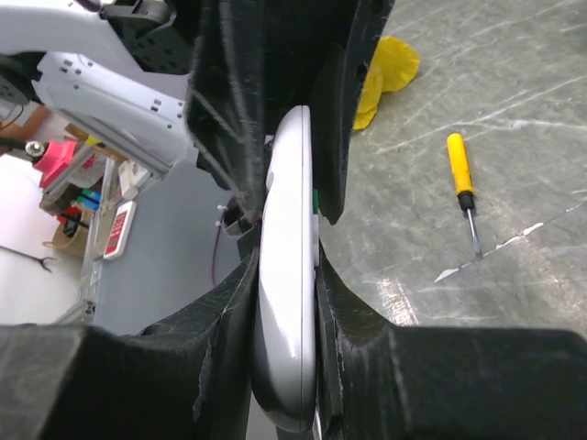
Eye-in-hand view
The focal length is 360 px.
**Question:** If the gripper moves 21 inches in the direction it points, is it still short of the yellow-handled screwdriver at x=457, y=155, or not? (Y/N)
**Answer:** N.

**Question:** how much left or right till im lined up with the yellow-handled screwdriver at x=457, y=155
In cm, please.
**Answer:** 17.6 centimeters to the right.

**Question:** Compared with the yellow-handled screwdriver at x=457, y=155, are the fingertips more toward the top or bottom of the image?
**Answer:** Bottom.

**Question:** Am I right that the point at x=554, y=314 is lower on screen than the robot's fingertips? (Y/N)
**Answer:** Y.

